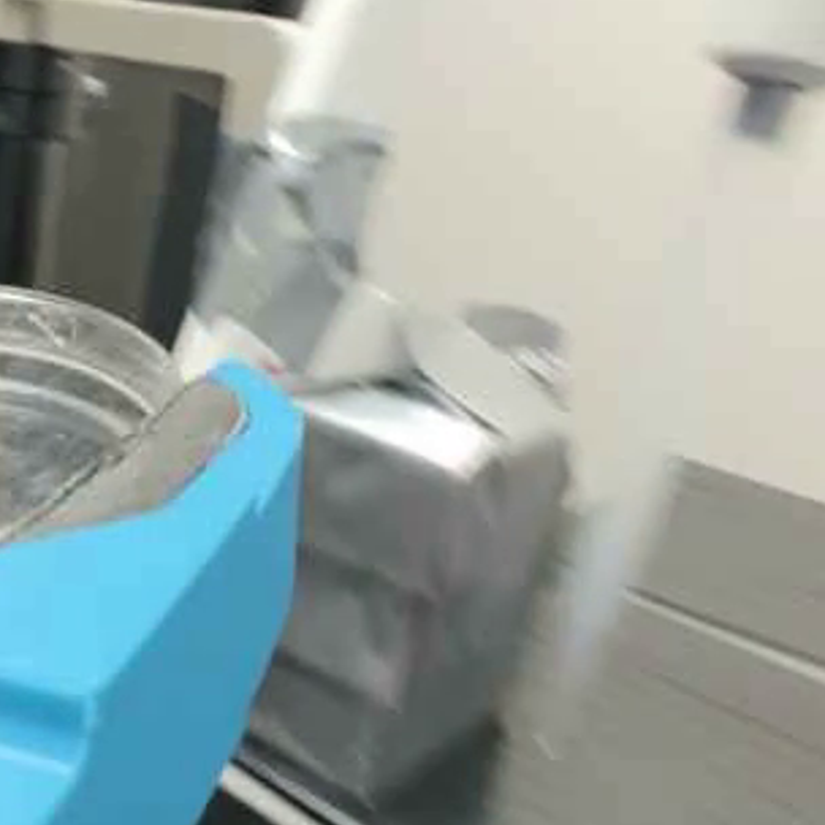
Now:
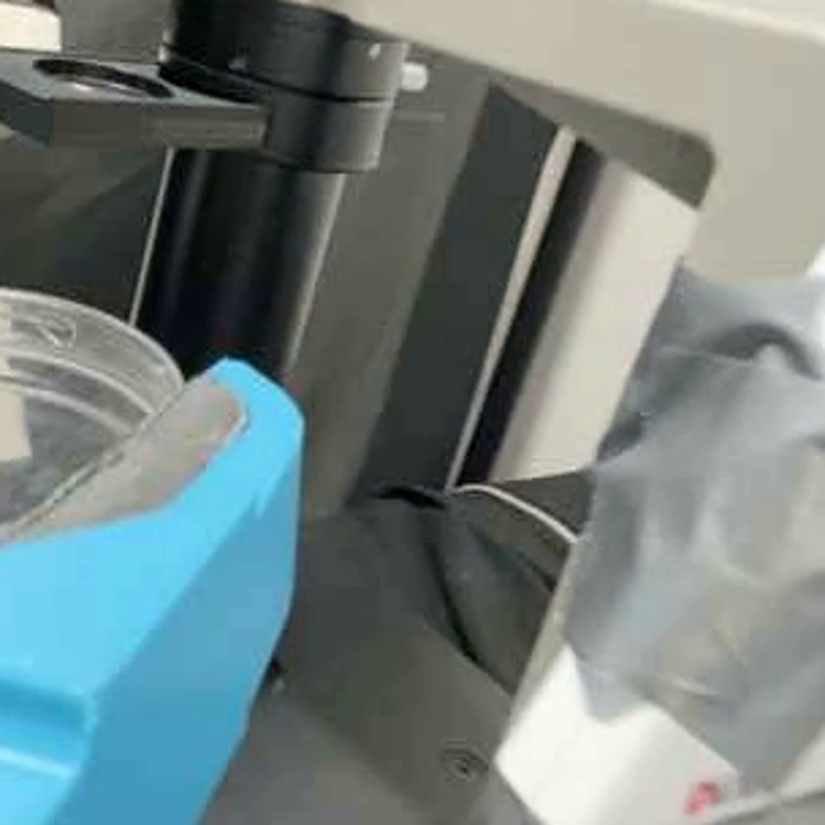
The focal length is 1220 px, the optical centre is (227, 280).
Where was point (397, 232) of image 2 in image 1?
[116, 261]
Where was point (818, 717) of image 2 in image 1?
[312, 330]
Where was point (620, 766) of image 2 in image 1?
[221, 359]
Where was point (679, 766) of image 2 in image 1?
[249, 356]
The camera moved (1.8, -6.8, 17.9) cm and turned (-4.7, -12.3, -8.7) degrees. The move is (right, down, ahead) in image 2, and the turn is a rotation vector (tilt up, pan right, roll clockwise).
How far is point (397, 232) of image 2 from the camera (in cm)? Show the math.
Same point in image 1: (116, 261)
Lens distortion: small
With the camera's turn undone = (116, 261) rotated by (4.7, 12.3, 8.7) degrees = (390, 164)
Shift in y = 164 - 232 = -68 px
Pixels from centre = 164 - 280 = -116 px
Depth = (focal length * move down - pixels from centre * move ahead) / shift = (1220 * (-6.8) - (-116) * 17.9) / (-68) = (-8296 - (-2076.4)) / (-68) = -6219.6 / (-68) = 91.5 cm
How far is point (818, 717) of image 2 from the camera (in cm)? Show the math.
Same point in image 1: (312, 330)
Lens distortion: small
With the camera's turn undone = (312, 330) rotated by (4.7, 12.3, 8.7) degrees = (581, 263)
Shift in y = 263 - 717 = -454 px
Pixels from centre = 263 - 280 = -17 px
Depth = (focal length * move down - pixels from centre * move ahead) / shift = (1220 * (-6.8) - (-17) * 17.9) / (-454) = (-8296 - (-304.3)) / (-454) = -7991.7 / (-454) = 17.6 cm
